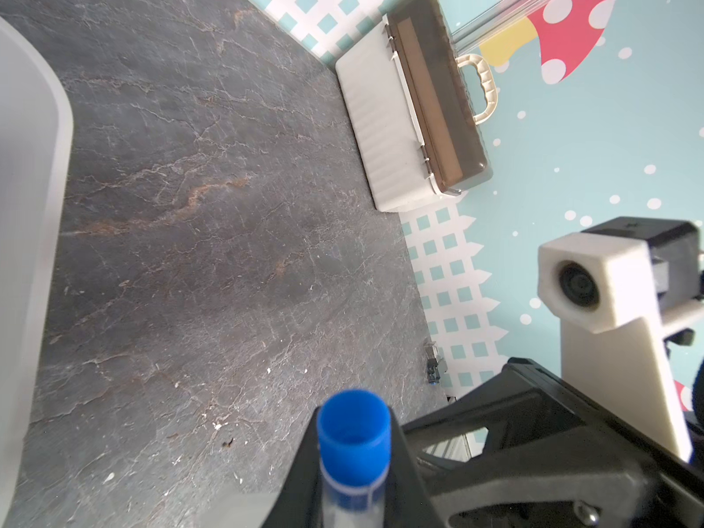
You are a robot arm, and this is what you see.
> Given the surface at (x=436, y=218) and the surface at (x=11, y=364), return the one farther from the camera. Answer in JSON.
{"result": "surface at (x=436, y=218)"}
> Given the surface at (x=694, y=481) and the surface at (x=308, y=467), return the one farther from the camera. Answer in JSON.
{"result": "surface at (x=694, y=481)"}
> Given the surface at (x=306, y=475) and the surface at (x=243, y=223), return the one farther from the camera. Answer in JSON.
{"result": "surface at (x=243, y=223)"}
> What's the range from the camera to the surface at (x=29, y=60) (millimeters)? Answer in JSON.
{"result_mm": 142}
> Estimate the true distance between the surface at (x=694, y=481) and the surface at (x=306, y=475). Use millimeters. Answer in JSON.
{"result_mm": 137}
